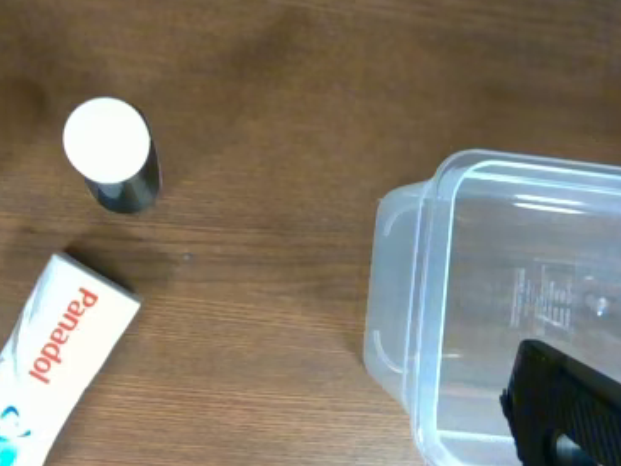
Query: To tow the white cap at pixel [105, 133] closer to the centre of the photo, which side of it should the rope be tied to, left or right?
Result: right
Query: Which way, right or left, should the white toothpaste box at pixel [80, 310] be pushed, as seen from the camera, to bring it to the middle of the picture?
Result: right
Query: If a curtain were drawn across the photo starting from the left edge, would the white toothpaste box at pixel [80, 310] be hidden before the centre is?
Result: yes
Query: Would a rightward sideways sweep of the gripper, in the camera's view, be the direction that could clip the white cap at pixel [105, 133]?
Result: no
